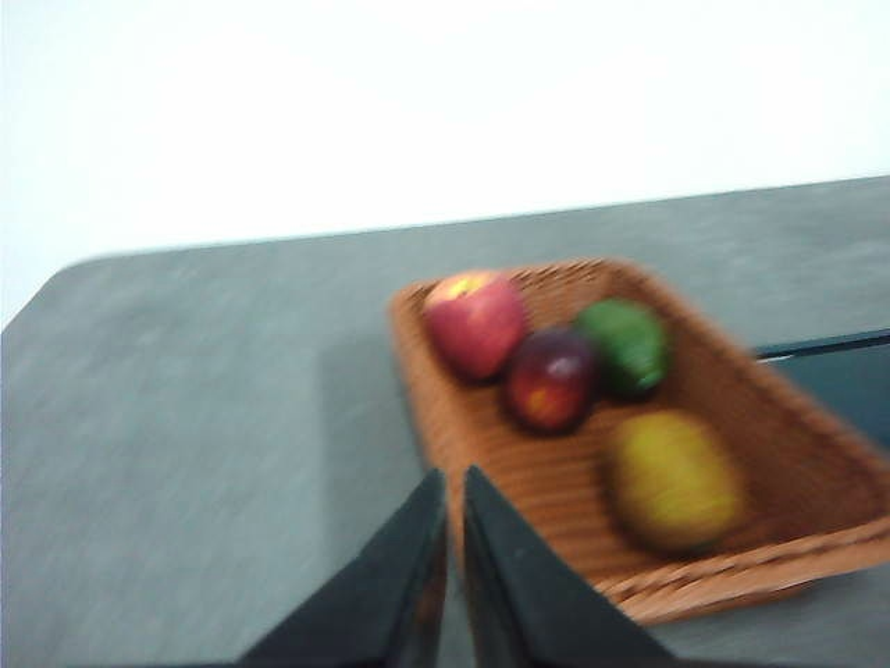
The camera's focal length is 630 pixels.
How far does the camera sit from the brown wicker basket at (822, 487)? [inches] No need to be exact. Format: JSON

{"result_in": 12}

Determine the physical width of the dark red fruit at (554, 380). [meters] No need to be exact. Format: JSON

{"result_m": 0.05}

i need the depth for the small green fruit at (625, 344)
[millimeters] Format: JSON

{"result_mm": 389}

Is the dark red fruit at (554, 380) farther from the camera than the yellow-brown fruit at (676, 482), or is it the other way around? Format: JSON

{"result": "dark red fruit"}

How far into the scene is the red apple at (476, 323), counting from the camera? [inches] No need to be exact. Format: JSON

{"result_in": 16}

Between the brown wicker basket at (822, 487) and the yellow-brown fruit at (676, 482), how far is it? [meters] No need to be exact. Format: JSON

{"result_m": 0.07}

